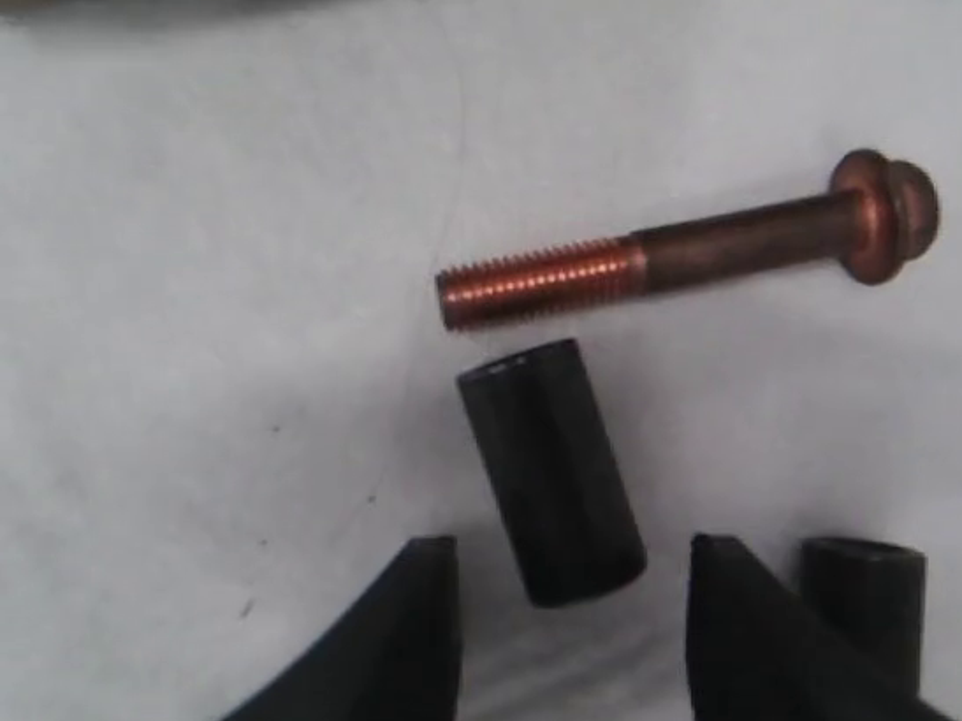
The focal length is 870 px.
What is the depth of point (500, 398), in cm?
12.0
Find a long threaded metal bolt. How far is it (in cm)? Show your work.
Position in the image: (873, 222)
Edges: (525, 317), (937, 197)
Span in the image = √((937 − 525)² + (317 − 197)²) = 429 px
Real span ≈ 6.8 cm
Distance = focal length × real span / span in the image = 870 × 6.8 / 429 = 13.8 cm
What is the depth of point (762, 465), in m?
0.145
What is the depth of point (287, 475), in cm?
12.7
